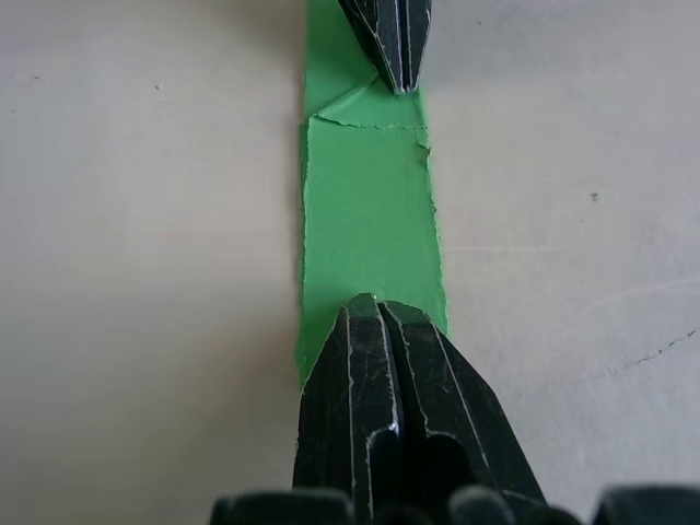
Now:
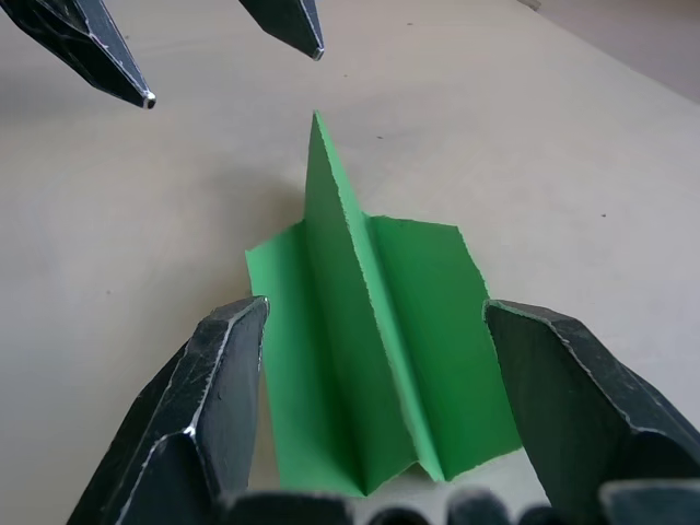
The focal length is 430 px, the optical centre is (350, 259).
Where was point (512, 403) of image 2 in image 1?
on the gripper
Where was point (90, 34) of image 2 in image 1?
moved
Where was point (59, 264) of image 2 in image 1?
[70, 31]
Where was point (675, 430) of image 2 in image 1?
on the gripper
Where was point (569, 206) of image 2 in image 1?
out of view
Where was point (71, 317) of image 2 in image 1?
[89, 104]
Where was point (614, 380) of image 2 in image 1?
on the gripper
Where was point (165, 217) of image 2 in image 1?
out of view
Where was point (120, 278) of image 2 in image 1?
[154, 66]
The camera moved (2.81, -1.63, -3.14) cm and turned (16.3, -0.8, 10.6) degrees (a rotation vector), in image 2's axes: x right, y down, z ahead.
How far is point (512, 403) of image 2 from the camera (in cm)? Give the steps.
Match in image 1: it moves with the camera, so can't triangulate
Estimated depth ≈ 8.7 cm
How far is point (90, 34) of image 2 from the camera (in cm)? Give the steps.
Match in image 1: it moved, so can't triangulate
Estimated depth ≈ 10.5 cm
